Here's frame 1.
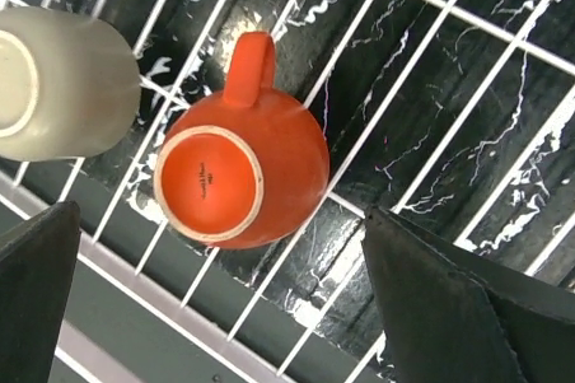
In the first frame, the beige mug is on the left.
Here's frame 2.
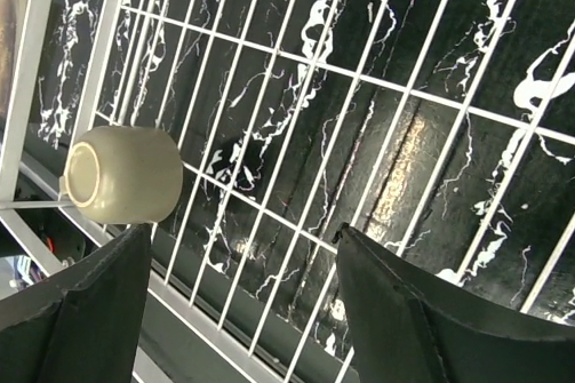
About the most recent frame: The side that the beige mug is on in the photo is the left.
